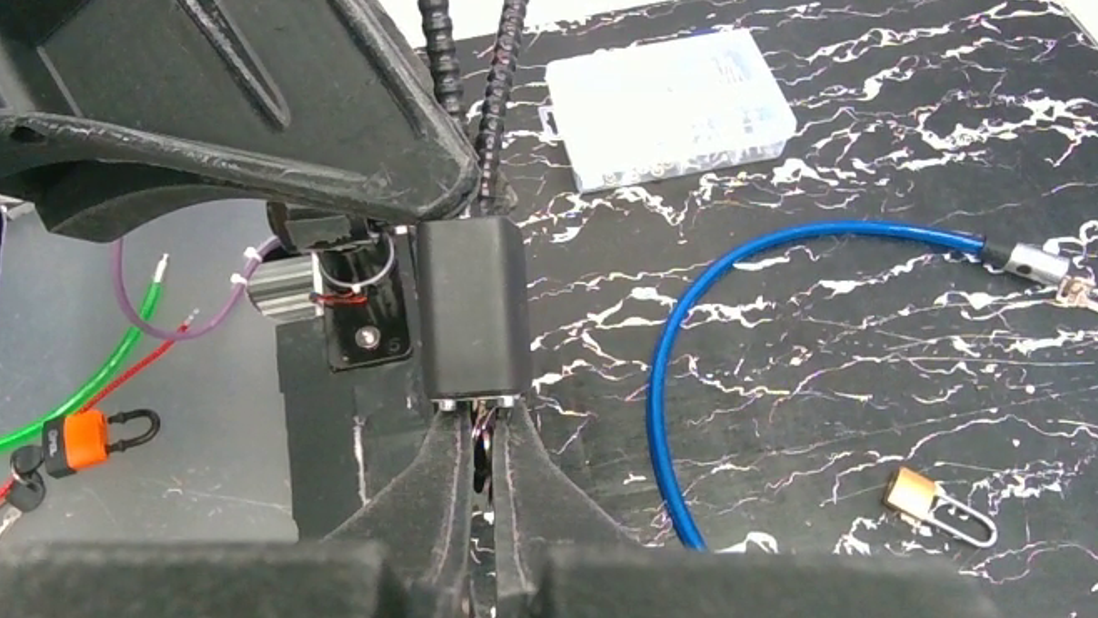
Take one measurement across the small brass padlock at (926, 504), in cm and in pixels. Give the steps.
True size ≈ 7.8 cm
Edge pixels: (890, 482), (993, 544)
Apparent size = sqrt((993 - 890)^2 + (544 - 482)^2) = 120 px
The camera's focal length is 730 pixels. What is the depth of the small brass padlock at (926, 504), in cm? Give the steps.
Distance = focal length * true size / apparent size = 730 * 7.8 / 120 = 47.5 cm
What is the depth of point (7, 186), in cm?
16.8
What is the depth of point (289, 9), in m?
0.127
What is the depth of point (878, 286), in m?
0.598
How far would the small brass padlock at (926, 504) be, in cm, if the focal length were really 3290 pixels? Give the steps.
Distance = focal length * true size / apparent size = 3290 * 7.8 / 120 = 213.8 cm
